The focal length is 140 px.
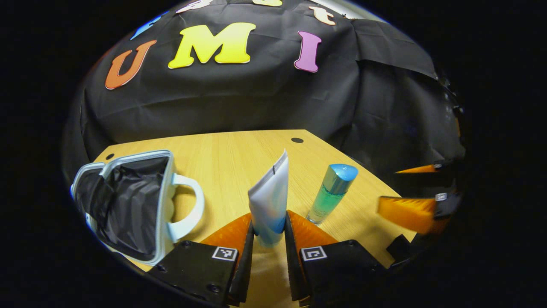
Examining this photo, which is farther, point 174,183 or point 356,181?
point 356,181

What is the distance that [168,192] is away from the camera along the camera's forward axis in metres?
0.178

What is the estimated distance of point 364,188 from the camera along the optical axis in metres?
0.318

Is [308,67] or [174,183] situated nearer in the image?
[174,183]

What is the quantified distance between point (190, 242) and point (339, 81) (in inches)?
35.17

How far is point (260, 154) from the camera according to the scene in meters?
0.442

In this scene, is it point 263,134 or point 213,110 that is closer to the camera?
point 213,110

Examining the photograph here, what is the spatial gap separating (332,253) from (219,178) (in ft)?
1.010

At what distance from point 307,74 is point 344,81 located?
0.259 m

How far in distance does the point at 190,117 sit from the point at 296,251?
600 millimetres

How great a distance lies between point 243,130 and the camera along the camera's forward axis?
0.610 metres

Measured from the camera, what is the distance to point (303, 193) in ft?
0.984

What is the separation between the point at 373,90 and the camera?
0.566 metres

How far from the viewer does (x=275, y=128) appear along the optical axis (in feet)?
2.188

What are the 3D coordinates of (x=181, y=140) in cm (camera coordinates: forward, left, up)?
(45.9, 36.7, 7.4)

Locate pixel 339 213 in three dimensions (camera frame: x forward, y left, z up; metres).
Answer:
(0.243, -0.142, -0.135)

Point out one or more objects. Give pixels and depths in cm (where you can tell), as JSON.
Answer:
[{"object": "counter", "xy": [230, 158], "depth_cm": 39.9}, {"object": "suitcase", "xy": [127, 200]}, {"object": "green bottle", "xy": [331, 194], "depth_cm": 15.8}, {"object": "white-and-blue tube", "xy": [270, 200], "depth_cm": 9.5}]

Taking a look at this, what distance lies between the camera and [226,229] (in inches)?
3.81
